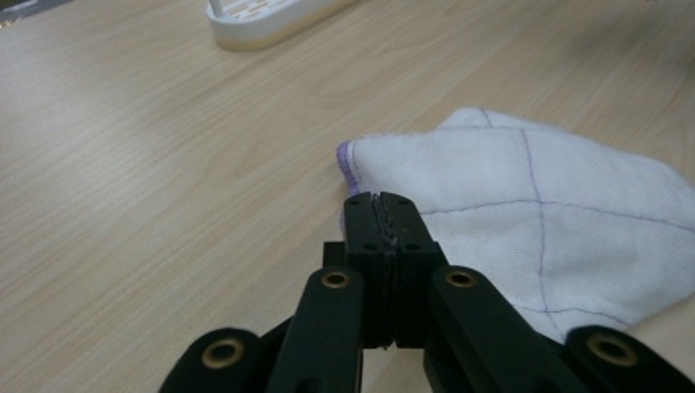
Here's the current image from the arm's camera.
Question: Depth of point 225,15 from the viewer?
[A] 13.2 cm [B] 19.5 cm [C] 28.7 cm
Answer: [C]

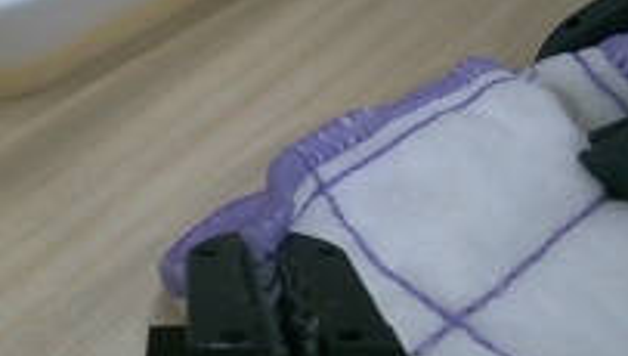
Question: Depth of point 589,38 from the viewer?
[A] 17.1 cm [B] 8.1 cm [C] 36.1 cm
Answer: [A]

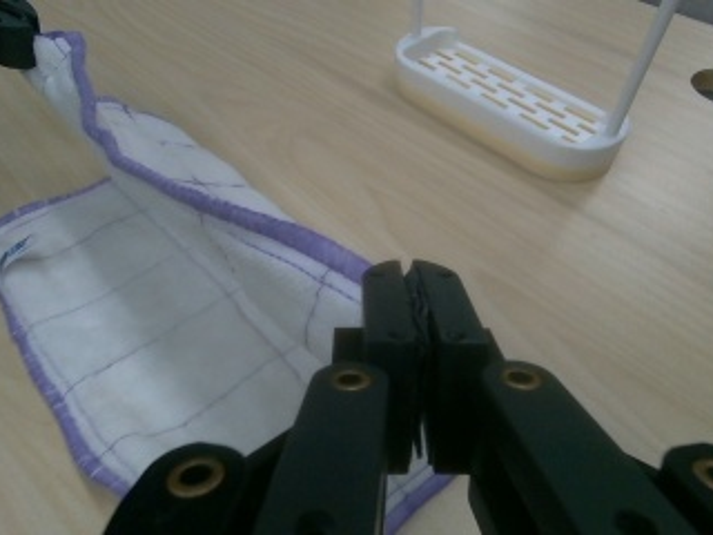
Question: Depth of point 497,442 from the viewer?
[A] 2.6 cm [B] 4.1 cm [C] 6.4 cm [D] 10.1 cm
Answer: [C]

